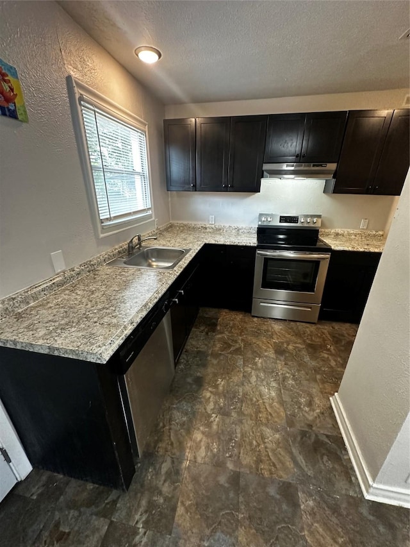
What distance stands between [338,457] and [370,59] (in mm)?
2893

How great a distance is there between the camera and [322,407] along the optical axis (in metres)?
1.61

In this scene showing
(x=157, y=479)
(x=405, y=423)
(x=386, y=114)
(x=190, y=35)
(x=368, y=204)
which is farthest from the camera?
(x=368, y=204)

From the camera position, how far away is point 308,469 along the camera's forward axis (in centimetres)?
125

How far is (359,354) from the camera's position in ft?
4.47

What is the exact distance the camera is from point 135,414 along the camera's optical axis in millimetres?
1154

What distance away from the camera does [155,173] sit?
2.63m

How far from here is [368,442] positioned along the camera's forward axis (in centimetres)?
119

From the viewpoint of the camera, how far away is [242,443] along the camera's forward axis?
1.38 m

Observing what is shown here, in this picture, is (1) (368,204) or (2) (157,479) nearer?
(2) (157,479)

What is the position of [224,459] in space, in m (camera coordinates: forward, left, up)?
(1.29, -0.12, -1.12)

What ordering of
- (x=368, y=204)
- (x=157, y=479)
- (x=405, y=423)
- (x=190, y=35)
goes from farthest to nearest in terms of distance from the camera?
(x=368, y=204), (x=190, y=35), (x=157, y=479), (x=405, y=423)

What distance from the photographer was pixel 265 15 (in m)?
1.28

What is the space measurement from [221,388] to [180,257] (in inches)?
45.6

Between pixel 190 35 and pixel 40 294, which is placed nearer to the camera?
pixel 40 294

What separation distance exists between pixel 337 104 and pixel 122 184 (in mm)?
2510

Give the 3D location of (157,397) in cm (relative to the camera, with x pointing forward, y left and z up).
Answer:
(146, 32, -84)

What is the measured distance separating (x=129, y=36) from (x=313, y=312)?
9.71ft

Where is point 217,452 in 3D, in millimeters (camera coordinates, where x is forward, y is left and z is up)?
(1329, -77, -1103)

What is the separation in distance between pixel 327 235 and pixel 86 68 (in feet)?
9.48

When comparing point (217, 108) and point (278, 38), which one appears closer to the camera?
point (278, 38)

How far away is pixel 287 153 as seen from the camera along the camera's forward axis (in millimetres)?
2371

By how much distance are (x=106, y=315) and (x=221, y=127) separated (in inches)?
95.3
